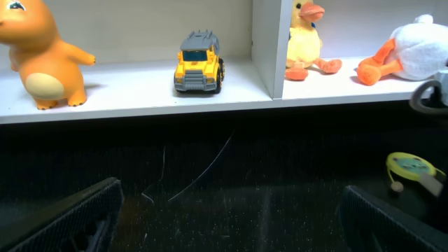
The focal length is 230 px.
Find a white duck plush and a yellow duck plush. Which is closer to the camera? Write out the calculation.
White duck plush: at (411, 57), depth ≈ 30.0 cm
Yellow duck plush: at (305, 42), depth ≈ 35.8 cm
Compare the depths: 30.0 < 35.8
Closer: white duck plush
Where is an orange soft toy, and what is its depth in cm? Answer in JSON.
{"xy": [45, 59], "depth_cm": 27.4}
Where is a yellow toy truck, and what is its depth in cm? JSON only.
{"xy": [199, 73], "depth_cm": 28.6}
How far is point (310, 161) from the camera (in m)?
0.334
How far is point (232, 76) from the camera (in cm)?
37.1
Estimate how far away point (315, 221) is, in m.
0.252
